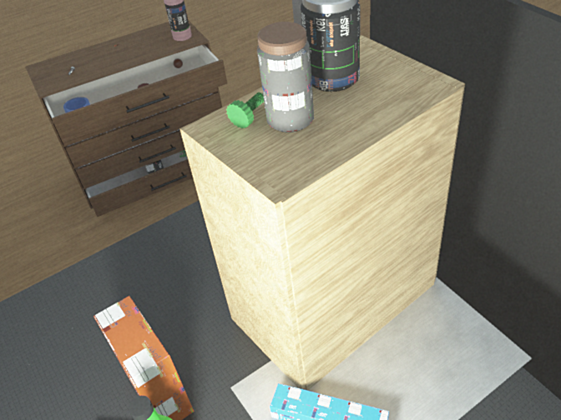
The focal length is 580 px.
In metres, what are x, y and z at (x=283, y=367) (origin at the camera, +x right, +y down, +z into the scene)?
(0.006, 0.283, 1.035)

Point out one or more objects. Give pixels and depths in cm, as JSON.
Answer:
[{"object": "jar", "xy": [285, 76], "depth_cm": 72.0}, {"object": "bolt", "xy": [244, 111], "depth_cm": 77.8}, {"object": "box", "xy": [144, 358], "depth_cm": 88.7}]

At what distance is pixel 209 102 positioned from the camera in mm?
2486

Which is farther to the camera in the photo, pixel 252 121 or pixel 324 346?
pixel 324 346

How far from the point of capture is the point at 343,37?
0.783 meters

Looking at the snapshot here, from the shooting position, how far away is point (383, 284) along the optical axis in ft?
3.277

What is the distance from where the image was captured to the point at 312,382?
101.8cm

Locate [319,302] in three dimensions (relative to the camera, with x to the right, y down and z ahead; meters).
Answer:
(0.059, 0.141, 0.880)

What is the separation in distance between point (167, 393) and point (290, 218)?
41.0 centimetres

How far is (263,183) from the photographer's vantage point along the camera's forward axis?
2.361 feet

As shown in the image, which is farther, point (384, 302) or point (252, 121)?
point (384, 302)

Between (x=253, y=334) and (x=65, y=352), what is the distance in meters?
0.370

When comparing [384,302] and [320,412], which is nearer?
[320,412]

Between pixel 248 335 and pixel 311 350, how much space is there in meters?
0.198

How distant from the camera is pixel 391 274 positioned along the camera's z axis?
998mm

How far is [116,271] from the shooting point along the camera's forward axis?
126.7cm

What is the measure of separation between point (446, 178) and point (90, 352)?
0.740 metres

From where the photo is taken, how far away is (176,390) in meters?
0.950
